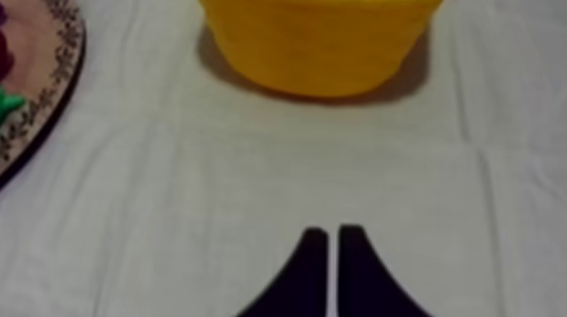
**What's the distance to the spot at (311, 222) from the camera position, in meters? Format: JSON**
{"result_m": 0.30}

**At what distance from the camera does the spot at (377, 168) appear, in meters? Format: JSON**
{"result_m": 0.33}

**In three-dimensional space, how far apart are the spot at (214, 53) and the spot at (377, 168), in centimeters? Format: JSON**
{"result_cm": 16}

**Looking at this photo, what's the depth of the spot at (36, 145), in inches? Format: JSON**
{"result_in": 13}

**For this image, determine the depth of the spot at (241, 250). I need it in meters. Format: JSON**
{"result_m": 0.29}

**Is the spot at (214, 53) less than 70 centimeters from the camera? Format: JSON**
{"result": true}

